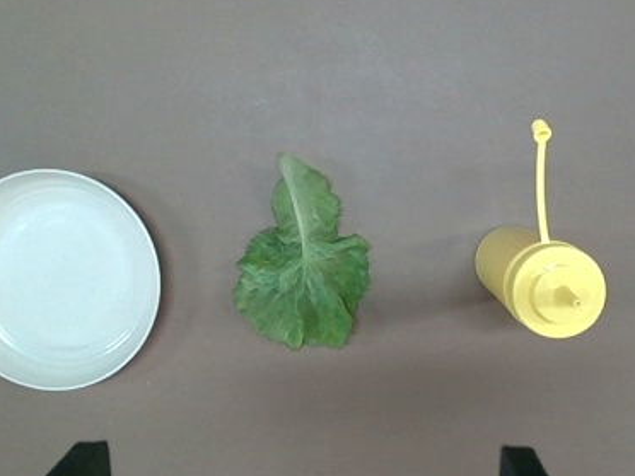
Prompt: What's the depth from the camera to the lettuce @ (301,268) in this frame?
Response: Its depth is about 58 cm.

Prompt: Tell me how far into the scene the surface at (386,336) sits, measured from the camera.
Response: 60 cm from the camera.

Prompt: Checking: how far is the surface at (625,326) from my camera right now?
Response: Estimated at 58 cm.

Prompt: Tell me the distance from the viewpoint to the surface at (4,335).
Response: It's 62 cm away.

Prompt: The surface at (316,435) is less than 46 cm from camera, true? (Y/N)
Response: N.

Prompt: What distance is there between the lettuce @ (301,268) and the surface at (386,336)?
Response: It comes to 10 cm.

